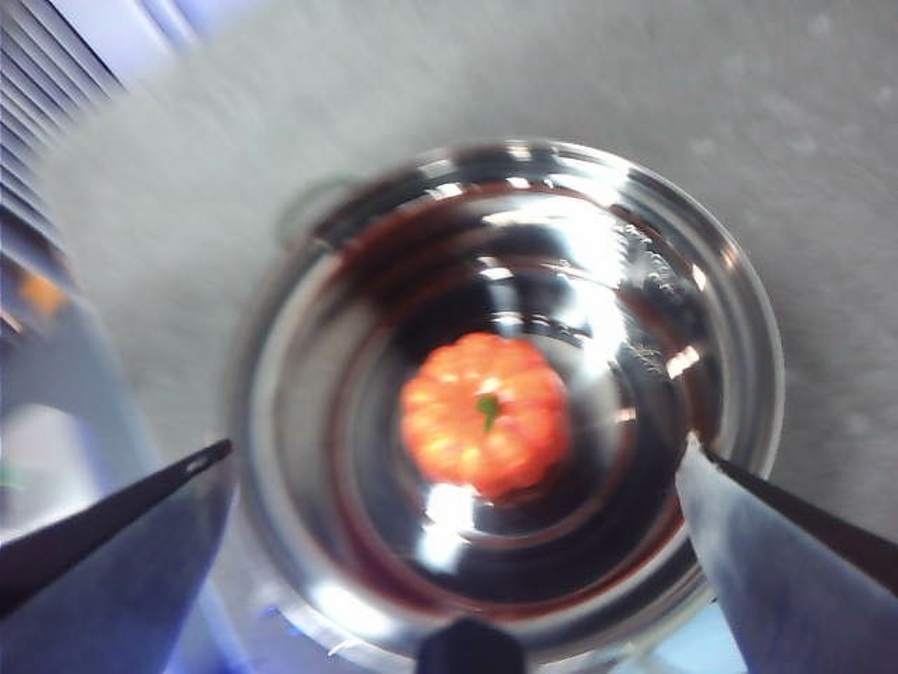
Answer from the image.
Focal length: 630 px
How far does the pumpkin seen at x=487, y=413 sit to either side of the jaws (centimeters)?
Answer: 1.3 cm right
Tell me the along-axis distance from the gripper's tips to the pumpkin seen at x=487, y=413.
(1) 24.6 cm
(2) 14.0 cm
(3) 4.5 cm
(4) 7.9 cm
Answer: (2) 14.0 cm
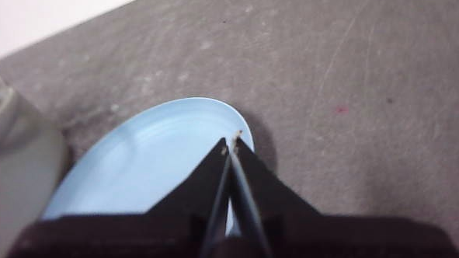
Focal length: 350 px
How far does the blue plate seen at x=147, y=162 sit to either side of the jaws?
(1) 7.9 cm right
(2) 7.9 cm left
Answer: (2) 7.9 cm left
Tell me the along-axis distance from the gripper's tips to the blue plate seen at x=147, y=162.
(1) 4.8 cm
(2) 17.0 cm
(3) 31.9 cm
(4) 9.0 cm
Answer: (2) 17.0 cm
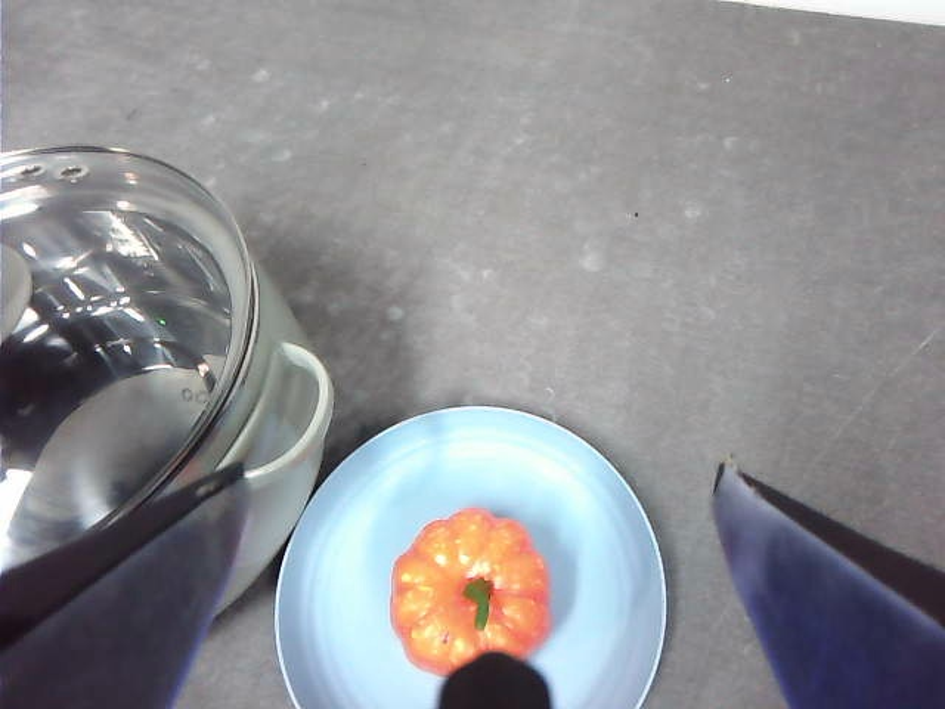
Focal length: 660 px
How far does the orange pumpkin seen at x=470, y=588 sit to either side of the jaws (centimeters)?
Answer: 0.6 cm left
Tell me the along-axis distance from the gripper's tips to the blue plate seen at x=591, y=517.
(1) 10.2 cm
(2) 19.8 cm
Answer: (2) 19.8 cm
